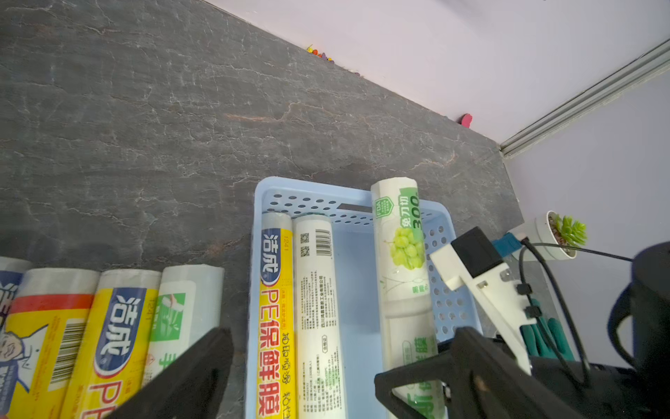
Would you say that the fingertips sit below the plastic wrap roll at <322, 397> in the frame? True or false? false
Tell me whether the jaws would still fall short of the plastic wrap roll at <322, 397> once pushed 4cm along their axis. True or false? true
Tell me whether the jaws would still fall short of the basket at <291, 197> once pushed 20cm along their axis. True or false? false
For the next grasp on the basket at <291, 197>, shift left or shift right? left
